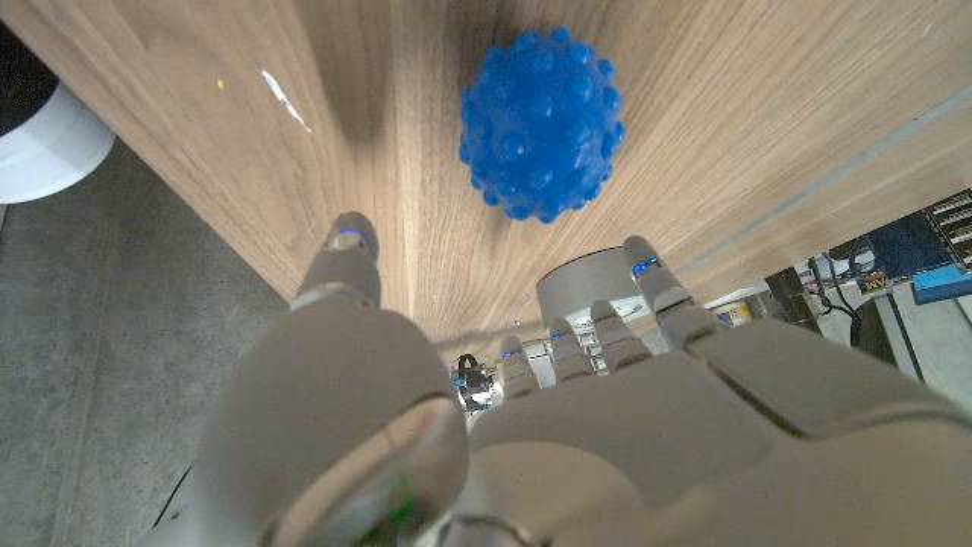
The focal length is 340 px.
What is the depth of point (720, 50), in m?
0.151
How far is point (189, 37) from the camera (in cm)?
10.8
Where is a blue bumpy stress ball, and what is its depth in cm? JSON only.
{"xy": [541, 101], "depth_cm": 10.4}
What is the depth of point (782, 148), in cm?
23.2
